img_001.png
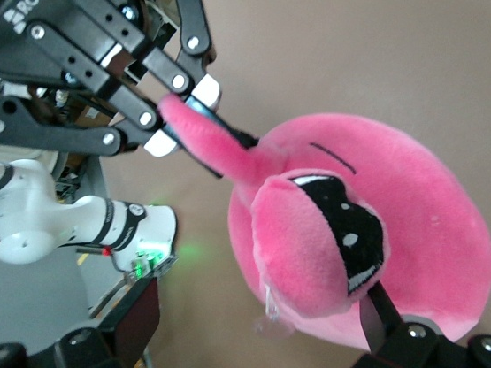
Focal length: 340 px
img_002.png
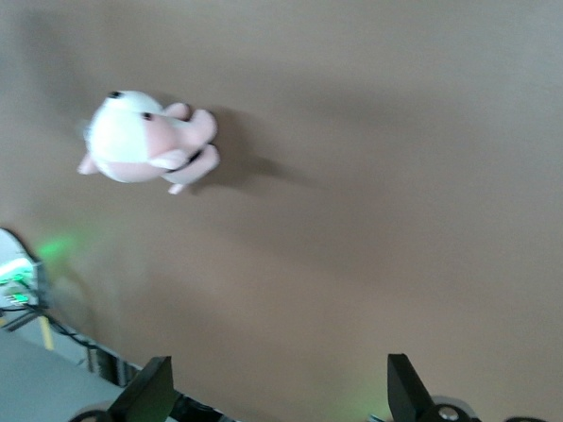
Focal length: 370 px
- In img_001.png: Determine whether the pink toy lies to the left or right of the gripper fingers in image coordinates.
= right
